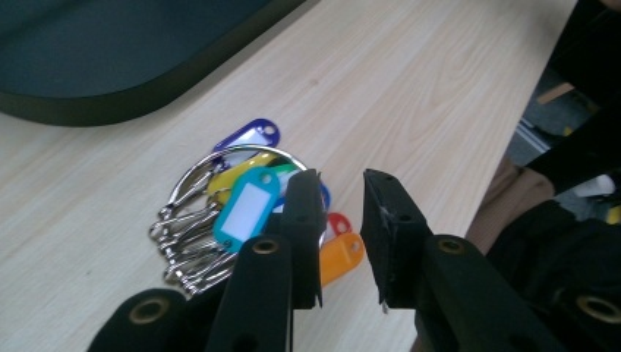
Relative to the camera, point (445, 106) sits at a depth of 257 millimeters.
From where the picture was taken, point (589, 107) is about 1313 millimeters away.
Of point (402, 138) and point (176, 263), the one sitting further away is point (402, 138).
